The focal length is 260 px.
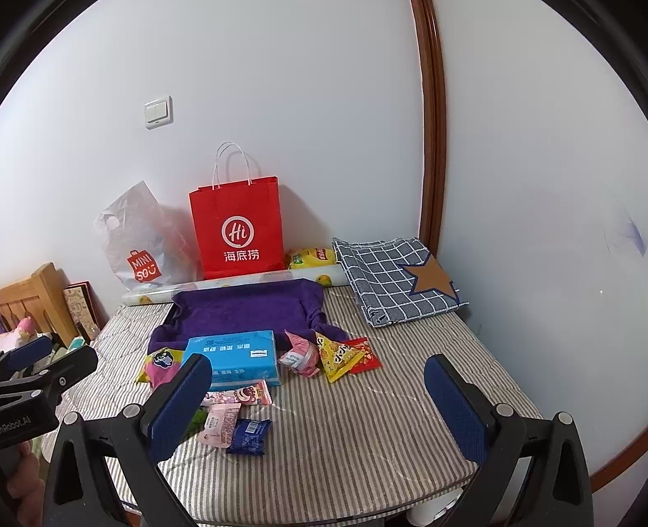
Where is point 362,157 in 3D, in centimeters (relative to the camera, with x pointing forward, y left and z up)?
(69.5, -11.2, 30.8)

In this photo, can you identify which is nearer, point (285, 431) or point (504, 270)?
point (285, 431)

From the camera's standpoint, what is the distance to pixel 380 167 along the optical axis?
0.715 m

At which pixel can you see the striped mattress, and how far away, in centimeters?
[364, 426], 29.9 centimeters

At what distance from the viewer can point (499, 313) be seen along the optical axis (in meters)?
0.507

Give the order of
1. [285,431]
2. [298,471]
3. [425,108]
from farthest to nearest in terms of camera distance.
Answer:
[425,108] > [285,431] > [298,471]

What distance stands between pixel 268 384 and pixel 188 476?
0.643ft

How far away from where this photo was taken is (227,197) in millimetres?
578

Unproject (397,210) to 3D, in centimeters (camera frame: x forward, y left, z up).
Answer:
(78.3, -23.3, 17.2)

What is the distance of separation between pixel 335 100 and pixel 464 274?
60.7 cm

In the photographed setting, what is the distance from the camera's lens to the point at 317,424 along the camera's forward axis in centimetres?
30.5

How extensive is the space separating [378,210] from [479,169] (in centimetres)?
34.1

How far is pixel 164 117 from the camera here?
20.95 inches

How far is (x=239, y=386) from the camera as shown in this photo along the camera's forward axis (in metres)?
0.352

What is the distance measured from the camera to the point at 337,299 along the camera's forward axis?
0.612 metres

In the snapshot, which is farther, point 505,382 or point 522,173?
point 522,173

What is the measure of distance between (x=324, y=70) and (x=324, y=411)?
0.788 m

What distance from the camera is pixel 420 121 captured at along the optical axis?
0.662 meters
